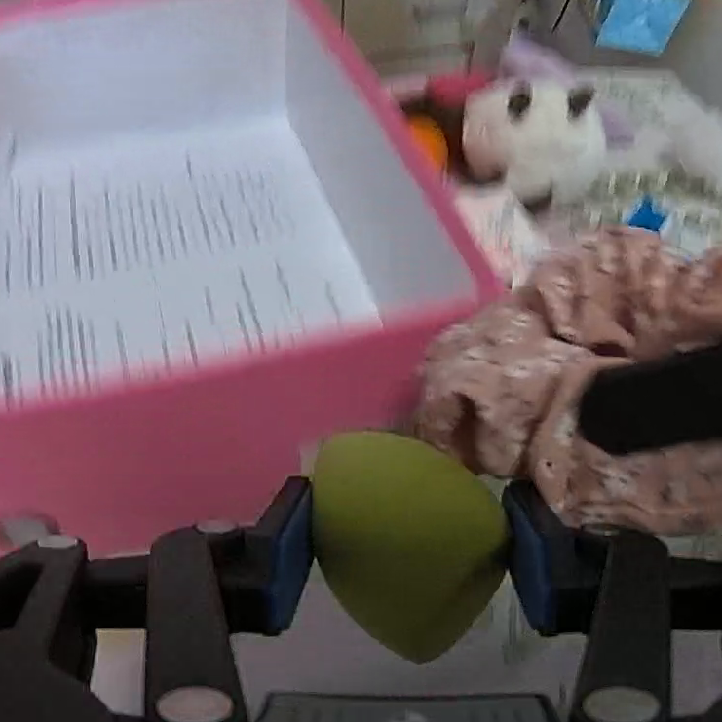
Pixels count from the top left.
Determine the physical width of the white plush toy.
8.3 cm.
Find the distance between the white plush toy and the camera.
38.5 cm.
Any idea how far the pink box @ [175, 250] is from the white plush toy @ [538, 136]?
20.6 cm.
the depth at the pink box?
37.7 cm.
